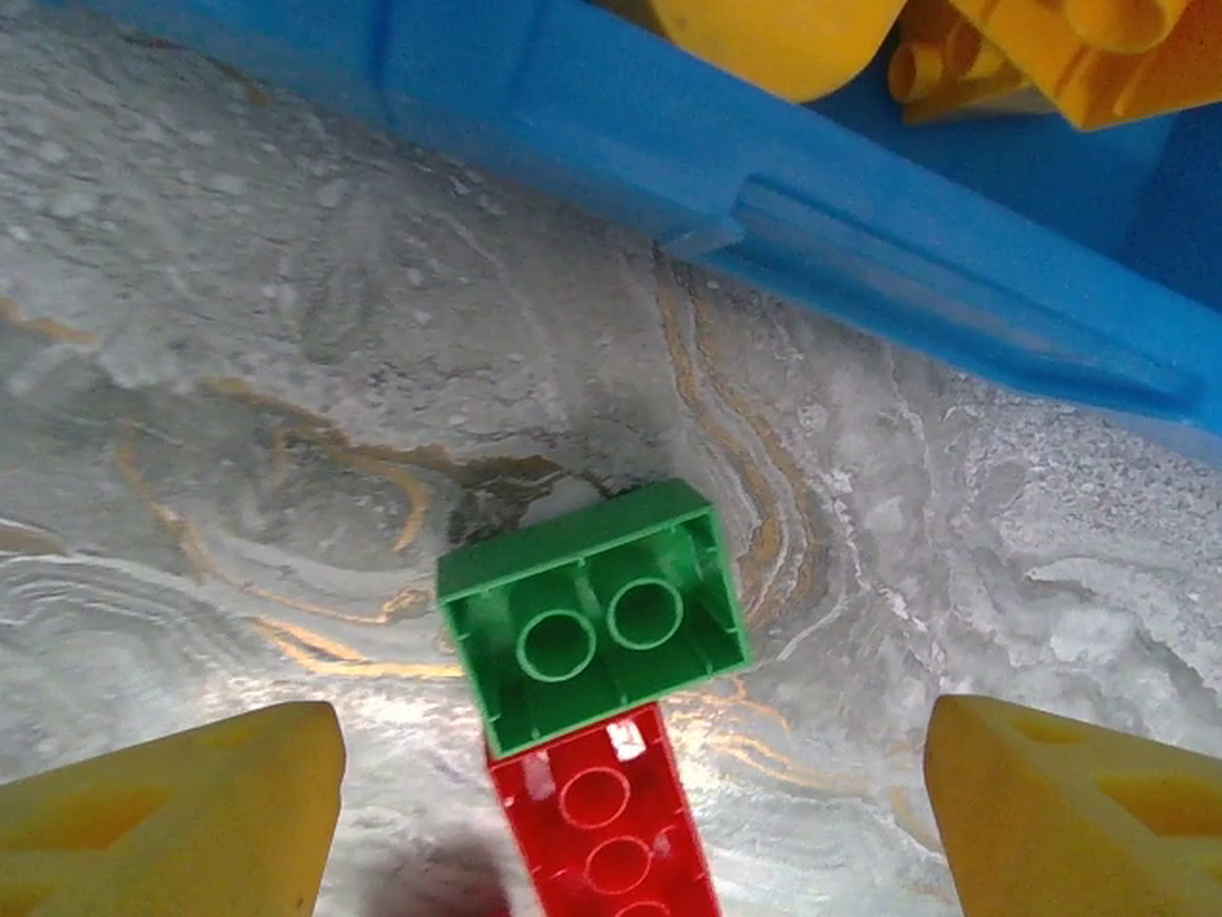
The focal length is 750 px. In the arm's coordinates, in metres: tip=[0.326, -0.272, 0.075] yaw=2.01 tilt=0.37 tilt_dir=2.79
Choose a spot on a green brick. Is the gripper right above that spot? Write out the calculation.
Green brick: pixel (592, 640)
Spot straight below the gripper: (574, 627)
Error right in the image ≈ 0.002 m
Error up in the image ≈ -0.002 m
Image right, in the arm's axes = (cos(yaw), sin(yaw)) = (cos(2.01), sin(2.01)) = (-0.425, 0.905)
Image up, in the arm's axes = (-sin(yaw), cos(yaw)) = (-0.905, -0.425)
Move = error right × image right + error up × image up = 0.002 × (-0.425, 0.905) + (-0.002) × (-0.905, -0.425) = (0.001, 0.003) m
Target = tip + move = (0.326, -0.272) + (0.001, 0.003) = (0.327, -0.269) m
Distance to move = √(0.001² + 0.003²) = 0.003 m
Lined up (within 0.02 m)? 0.003 < 0.02, so yes
